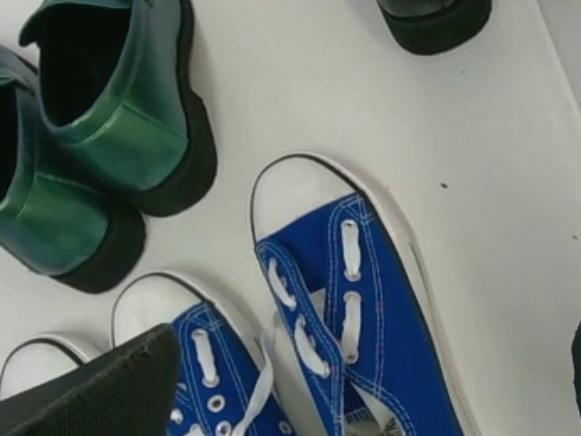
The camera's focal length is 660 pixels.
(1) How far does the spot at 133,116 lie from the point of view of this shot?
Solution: 0.432 m
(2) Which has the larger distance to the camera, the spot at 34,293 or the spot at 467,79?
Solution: the spot at 34,293
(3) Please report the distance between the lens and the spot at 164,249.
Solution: 0.489 m
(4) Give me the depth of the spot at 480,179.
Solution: 0.405 m
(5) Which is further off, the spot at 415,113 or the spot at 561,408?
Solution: the spot at 415,113
